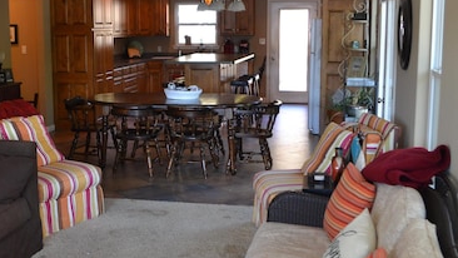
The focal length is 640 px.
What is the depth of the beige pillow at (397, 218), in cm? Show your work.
Endpoints: (388, 184), (388, 252)
True span ≈ 27.8 cm
Span in the image = 252 - 184 = 68 px
Distance = focal length * true span / span in the image = 640 * 27.8 / 68 = 261.6 cm
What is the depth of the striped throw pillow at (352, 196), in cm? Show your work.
Endpoints: (361, 172), (329, 238)
True span ≈ 36.5 cm
Span in the image = sqrt((361 - 329)^2 + (238 - 172)^2) = 73 px
Distance = focal length * true span / span in the image = 640 * 36.5 / 73 = 320.0 cm
